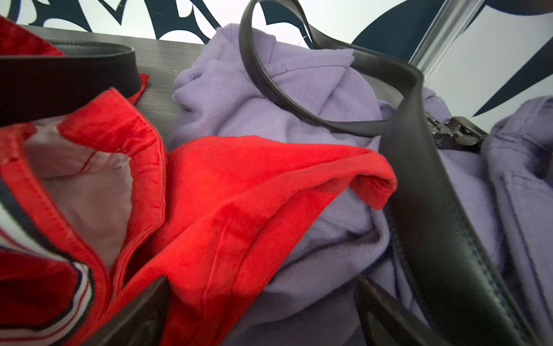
Please give the horizontal and the vertical move that line up the jaws with the black belt seen at 49,85. In centimeters, please.
13.7 cm to the left, then 8.0 cm up.
Is the black belt seen at 49,85 beyond where the jaws end up after a 5 cm advance along their pointing direction? Yes or no?
Yes.
